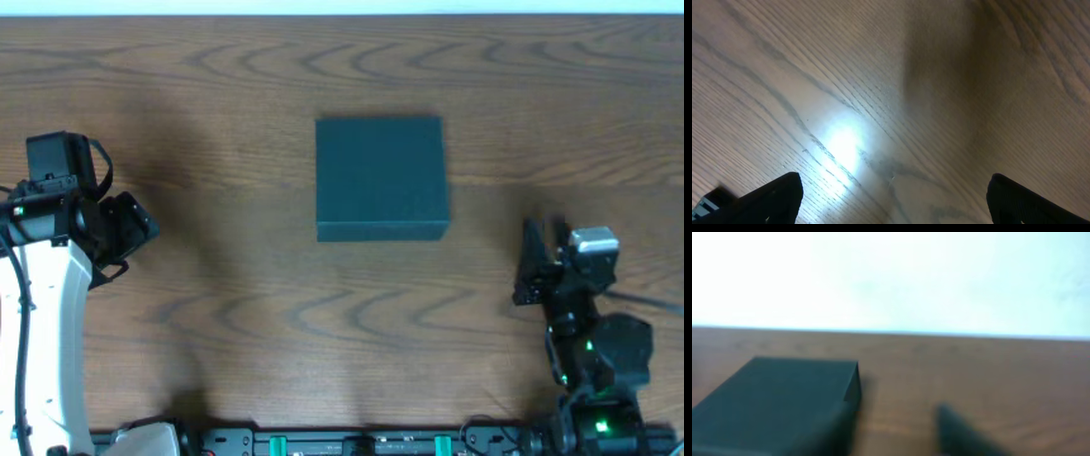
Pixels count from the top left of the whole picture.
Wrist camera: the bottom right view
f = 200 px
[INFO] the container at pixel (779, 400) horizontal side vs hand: left
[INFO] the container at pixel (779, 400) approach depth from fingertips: 0.15 meters
